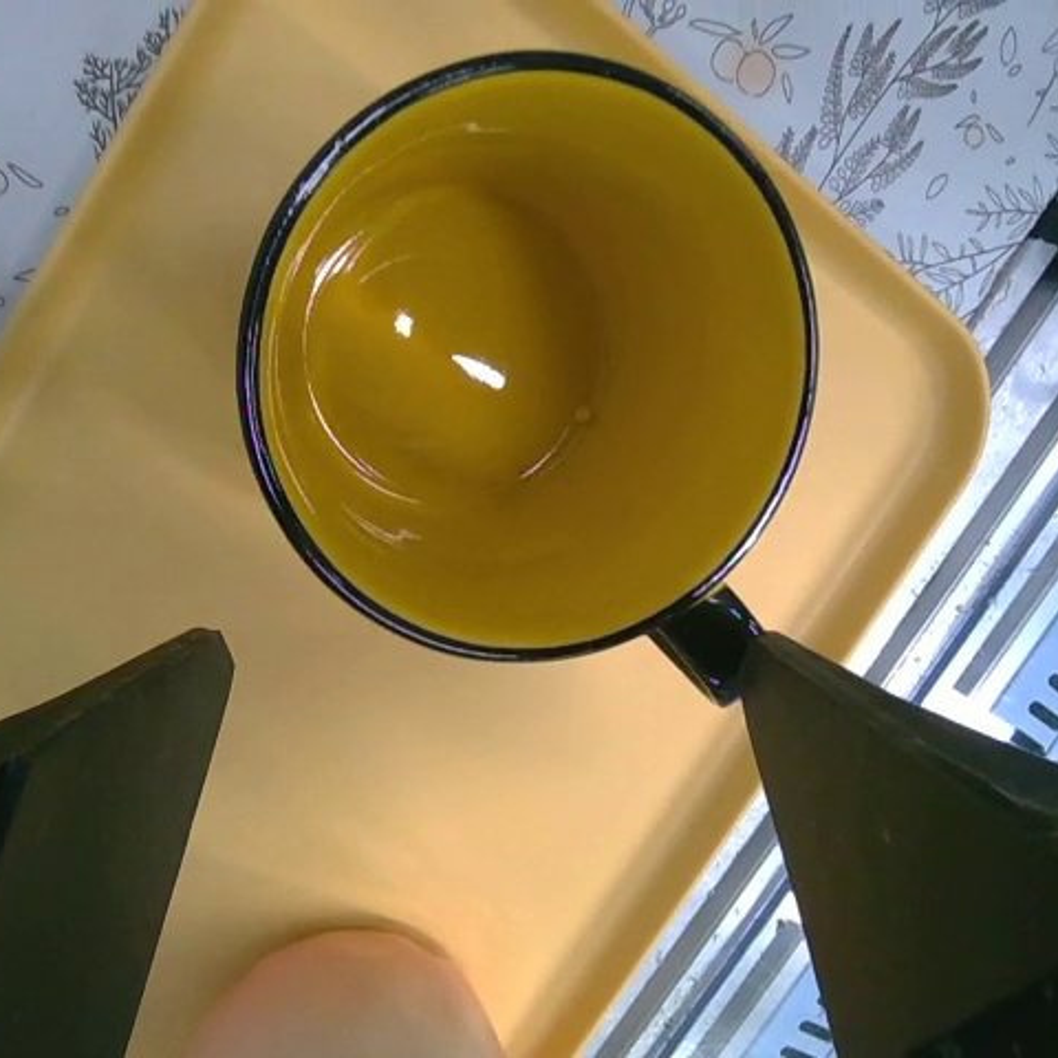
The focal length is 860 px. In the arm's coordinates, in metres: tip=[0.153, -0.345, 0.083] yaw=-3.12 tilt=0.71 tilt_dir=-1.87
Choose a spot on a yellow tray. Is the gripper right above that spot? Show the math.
Yellow tray: pixel (525, 814)
Where the gripper would land: (412, 559)
Gap right in the image ≈ 0.031 m
Gap up in the image ≈ -0.075 m
Image right, in the arm's axes = (cos(yaw), sin(yaw)) = (cos(-3.12), sin(-3.12)) = (-1.000, -0.022)
Image up, in the arm's axes = (-sin(yaw), cos(yaw)) = (0.022, -1.000)
Move = gap right × image right + gap up × image up = 0.031 × (-1.000, -0.022) + (-0.075) × (0.022, -1.000) = (-0.033, 0.074) m
Target = tip + move = (0.153, -0.345) + (-0.033, 0.074) = (0.120, -0.271) m
Distance to move = √((-0.033)² + 0.074²) = 0.081 m
Lined up (within 0.02 m)? 0.081 ≥ 0.02, so no
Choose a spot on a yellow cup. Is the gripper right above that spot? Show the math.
Yellow cup: pixel (530, 329)
Where the gripper would land: (412, 559)
Gap right in the image ≈ 0.026 m
Gap up in the image ≈ 0.056 m
Image right, in the arm's axes = (cos(yaw), sin(yaw)) = (cos(-3.12), sin(-3.12)) = (-1.000, -0.022)
Image up, in the arm's axes = (-sin(yaw), cos(yaw)) = (0.022, -1.000)
Move = gap right × image right + gap up × image up = 0.026 × (-1.000, -0.022) + 0.056 × (0.022, -1.000) = (-0.025, -0.057) m
Target = tip + move = (0.153, -0.345) + (-0.025, -0.057) = (0.128, -0.402) m
Distance to move = √((-0.025)² + (-0.057)²) = 0.062 m
Lined up (within 0.02 m)? 0.062 ≥ 0.02, so no
